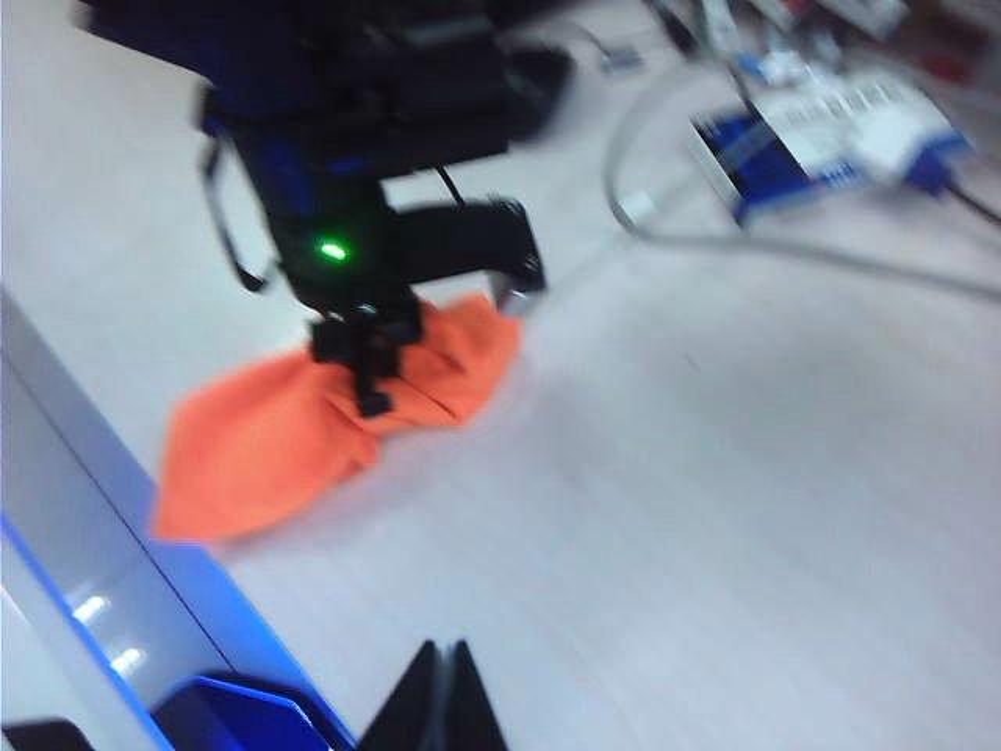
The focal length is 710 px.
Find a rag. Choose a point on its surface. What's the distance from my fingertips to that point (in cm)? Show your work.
Where the fingertips would meet: pixel (443, 650), depth ≈ 9.6 cm
Rag: pixel (313, 431), depth ≈ 40.8 cm
Ahead = object depth - fingertip depth = 40.8 - 9.6 = 31.2 cm
Right of the fingertips ≈ -10.3 cm
Down from the fingertips ≈ -0.4 cm
Total distance = √(ahead² + right² + down²) = √(31.2² + (-10.3)² + (-0.4)²) = 32.9 cm
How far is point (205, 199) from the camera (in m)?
0.53
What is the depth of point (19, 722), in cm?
35.8
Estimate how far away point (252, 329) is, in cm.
47.5
